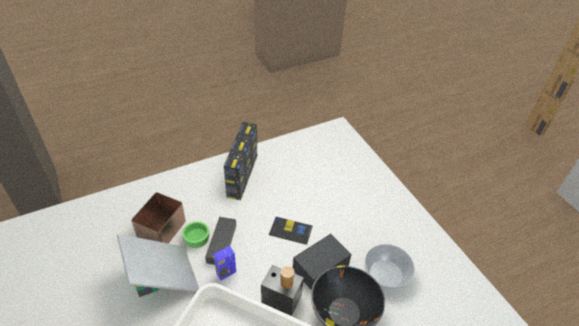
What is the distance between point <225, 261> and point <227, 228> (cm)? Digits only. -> 10.7
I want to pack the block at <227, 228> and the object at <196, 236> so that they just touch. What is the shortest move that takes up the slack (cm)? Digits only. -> 0.9
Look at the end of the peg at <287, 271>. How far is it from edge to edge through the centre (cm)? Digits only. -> 2.3
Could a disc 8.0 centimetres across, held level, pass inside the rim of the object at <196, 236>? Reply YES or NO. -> NO
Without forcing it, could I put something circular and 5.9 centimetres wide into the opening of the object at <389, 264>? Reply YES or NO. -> YES
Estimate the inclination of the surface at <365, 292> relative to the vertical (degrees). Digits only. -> 41
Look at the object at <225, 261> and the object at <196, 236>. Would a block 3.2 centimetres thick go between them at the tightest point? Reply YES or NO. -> YES
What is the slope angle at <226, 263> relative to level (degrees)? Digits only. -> 89
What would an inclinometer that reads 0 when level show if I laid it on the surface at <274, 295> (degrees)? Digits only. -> 89
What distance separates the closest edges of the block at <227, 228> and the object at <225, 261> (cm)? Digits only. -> 0.6
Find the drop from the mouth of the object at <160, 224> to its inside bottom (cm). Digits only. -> 5.8
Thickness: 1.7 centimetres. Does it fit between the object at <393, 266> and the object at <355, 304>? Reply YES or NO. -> NO
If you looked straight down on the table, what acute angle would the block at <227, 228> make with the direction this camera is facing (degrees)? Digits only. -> 8
